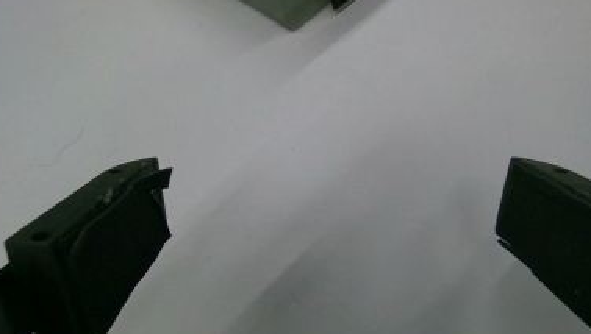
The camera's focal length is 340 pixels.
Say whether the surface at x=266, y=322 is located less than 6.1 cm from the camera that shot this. No.
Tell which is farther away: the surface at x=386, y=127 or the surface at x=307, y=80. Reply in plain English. Farther: the surface at x=307, y=80
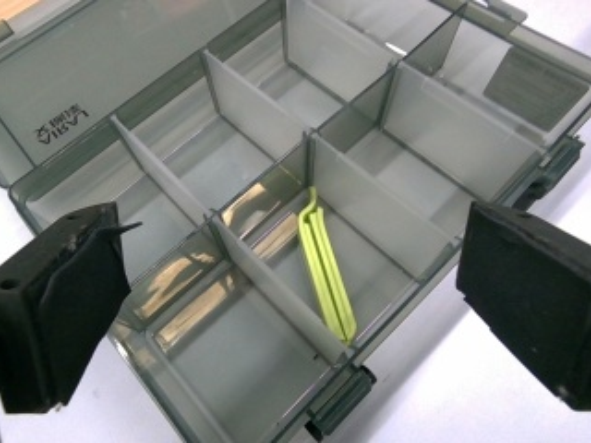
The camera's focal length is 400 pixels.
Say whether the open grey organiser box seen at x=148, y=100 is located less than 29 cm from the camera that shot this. Yes.
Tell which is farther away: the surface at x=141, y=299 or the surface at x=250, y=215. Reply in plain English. Farther: the surface at x=250, y=215
